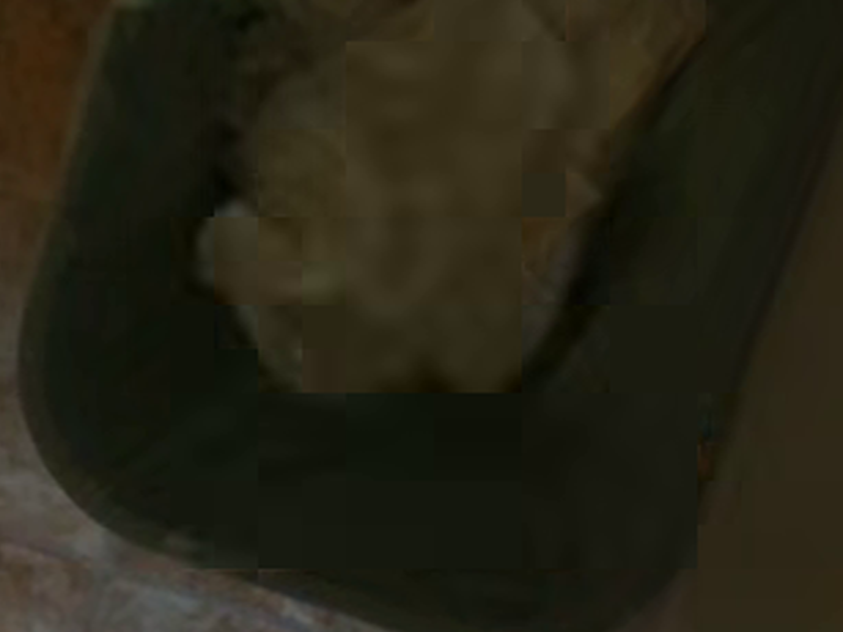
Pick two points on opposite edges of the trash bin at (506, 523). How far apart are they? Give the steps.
Actual size ≈ 26.5 cm
Edge pixels: (118, 3), (790, 228)
Size in the image = sqrt((790 - 118)^2 + (228 - 3)^2) = 709 px
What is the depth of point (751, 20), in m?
0.725
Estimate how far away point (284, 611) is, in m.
1.028
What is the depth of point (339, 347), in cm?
84.5
